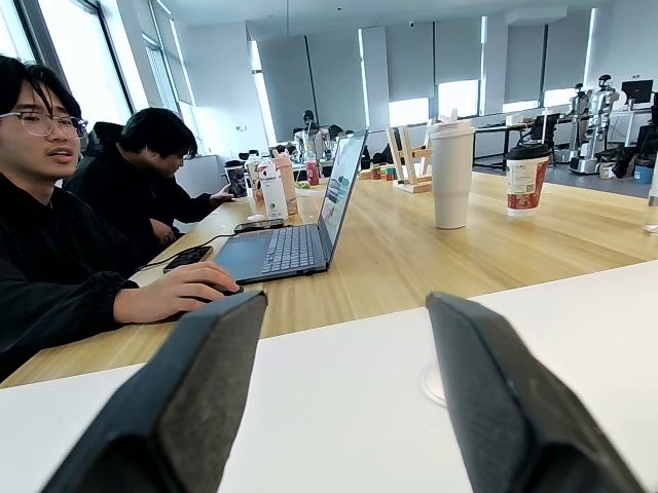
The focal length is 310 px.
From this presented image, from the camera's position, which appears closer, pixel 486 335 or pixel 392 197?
pixel 486 335

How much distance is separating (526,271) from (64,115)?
97.9cm

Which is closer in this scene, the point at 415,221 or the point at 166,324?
the point at 166,324

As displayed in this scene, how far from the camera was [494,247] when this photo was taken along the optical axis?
20.39 inches

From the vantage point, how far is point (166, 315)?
1.459ft

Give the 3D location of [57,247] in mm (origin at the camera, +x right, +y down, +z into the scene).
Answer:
(-631, -46, 701)

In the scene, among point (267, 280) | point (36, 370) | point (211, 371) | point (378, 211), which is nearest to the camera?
point (211, 371)

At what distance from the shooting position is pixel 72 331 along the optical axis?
422 mm

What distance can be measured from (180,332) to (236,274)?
0.500 meters

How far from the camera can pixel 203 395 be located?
0.063 meters

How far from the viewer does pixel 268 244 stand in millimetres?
680

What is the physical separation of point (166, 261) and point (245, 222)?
0.264 metres

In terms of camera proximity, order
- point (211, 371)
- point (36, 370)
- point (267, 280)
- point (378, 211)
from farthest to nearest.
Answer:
point (378, 211), point (267, 280), point (36, 370), point (211, 371)

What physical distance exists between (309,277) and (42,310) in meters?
0.374

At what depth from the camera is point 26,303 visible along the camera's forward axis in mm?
423

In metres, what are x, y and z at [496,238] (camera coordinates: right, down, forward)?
(0.281, -0.050, 0.549)

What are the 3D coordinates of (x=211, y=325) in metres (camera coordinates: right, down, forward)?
(-0.028, 0.013, 0.069)

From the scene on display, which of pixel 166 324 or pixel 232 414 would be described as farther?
pixel 166 324

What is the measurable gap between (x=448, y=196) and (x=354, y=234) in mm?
206

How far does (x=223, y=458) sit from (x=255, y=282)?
468 millimetres

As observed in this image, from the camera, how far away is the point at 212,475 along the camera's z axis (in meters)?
0.067

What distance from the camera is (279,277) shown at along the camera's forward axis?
52.9 cm

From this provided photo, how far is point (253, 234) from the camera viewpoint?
0.805 meters
